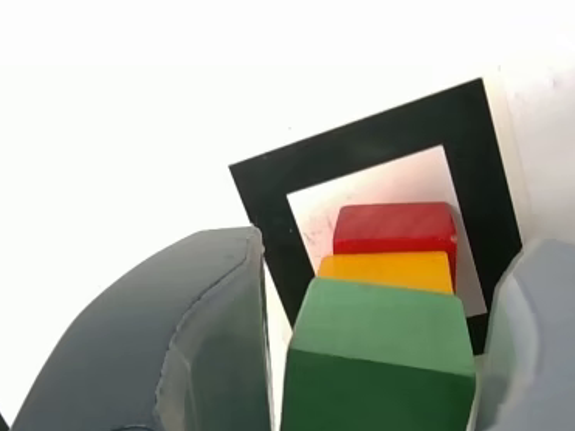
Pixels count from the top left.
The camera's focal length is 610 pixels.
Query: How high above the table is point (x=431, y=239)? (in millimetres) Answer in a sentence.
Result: Point (x=431, y=239) is 39 millimetres above the table.
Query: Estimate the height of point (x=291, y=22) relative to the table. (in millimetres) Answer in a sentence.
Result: Relative to the table, the height of point (x=291, y=22) is 0 millimetres.
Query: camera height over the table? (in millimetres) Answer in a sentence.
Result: The camera is 231 millimetres above the table.
